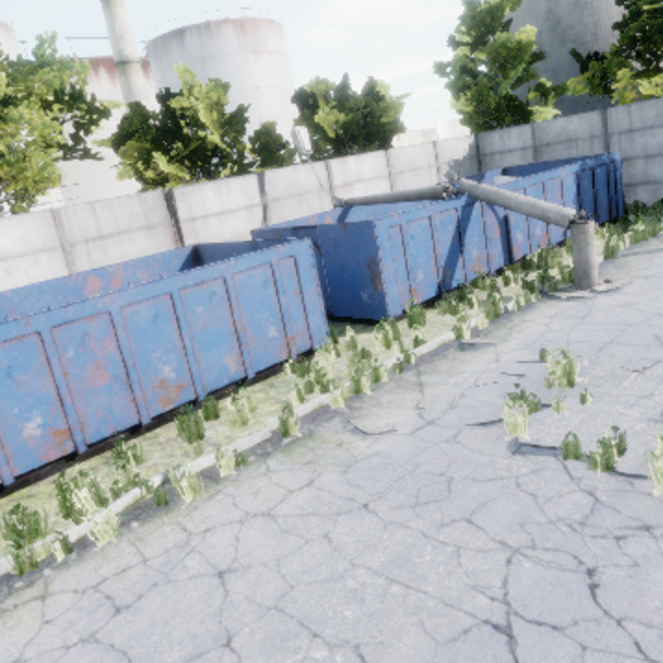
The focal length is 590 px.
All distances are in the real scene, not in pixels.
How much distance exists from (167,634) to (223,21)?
54503 mm

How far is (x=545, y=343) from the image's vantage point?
32.8 ft

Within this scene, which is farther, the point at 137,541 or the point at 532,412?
the point at 532,412

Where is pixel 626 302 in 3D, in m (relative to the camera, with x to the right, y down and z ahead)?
(5.66, -0.58, 11.29)

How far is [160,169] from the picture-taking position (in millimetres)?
18606

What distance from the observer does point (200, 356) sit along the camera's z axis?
9.76 meters

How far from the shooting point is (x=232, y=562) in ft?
19.0

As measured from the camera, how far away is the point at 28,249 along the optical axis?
563 inches

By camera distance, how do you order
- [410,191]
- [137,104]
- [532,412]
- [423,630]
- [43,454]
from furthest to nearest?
1. [137,104]
2. [410,191]
3. [43,454]
4. [532,412]
5. [423,630]

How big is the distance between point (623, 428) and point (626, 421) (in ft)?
0.70

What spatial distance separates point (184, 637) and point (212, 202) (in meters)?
14.0

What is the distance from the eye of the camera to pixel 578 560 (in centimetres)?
496

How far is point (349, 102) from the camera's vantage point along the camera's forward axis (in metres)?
25.6

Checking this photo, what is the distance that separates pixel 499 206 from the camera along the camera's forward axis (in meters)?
13.5

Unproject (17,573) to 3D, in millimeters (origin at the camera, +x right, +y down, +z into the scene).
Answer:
(-3289, 2521, 6300)

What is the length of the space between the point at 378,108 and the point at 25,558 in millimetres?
23131

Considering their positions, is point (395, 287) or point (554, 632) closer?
point (554, 632)

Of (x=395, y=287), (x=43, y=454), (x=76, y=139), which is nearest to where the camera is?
(x=43, y=454)

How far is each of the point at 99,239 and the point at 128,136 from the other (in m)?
4.67

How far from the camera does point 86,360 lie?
8.54 metres

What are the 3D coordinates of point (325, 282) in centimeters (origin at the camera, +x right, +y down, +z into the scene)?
(-13, -117, 1368)

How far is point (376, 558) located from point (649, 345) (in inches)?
238

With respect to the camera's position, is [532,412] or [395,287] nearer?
[532,412]
